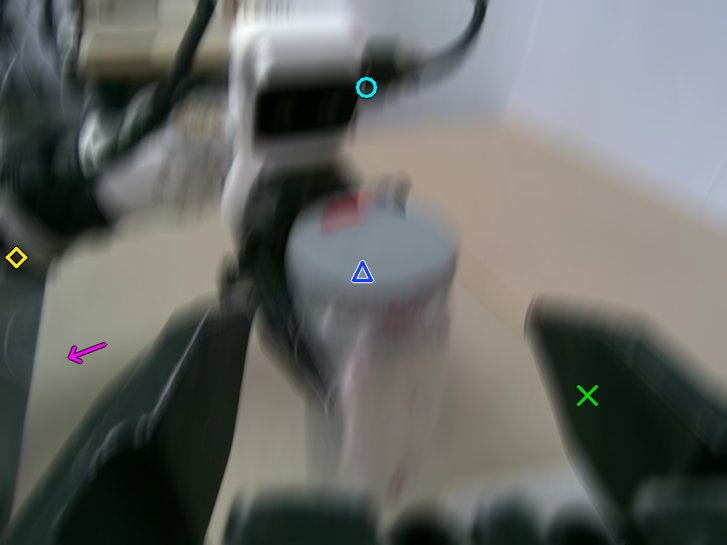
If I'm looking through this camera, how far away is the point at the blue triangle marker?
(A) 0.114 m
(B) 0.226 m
A

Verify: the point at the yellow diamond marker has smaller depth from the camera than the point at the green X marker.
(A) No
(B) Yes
A

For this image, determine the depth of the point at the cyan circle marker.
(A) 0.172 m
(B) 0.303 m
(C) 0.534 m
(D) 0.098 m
A

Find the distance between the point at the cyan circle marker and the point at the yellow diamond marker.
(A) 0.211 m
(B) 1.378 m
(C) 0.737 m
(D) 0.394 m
A

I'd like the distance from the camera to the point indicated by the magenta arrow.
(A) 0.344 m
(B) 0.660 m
A

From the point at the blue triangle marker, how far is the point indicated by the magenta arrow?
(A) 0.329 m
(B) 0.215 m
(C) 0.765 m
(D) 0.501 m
A

